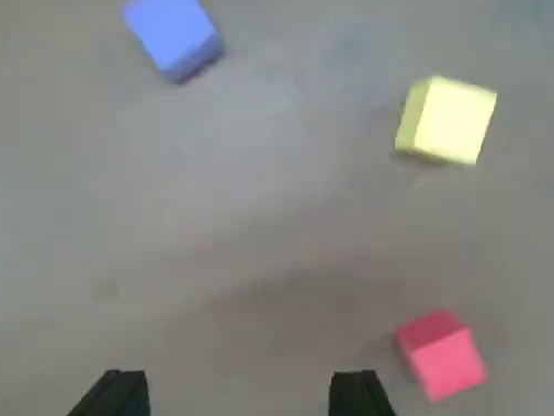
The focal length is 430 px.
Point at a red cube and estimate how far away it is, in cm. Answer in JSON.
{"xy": [437, 341], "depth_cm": 42.5}
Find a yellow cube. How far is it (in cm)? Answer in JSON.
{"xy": [447, 115], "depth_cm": 37.4}
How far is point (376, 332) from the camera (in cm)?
48.1
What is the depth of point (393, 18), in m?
0.414
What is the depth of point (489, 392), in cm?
50.0
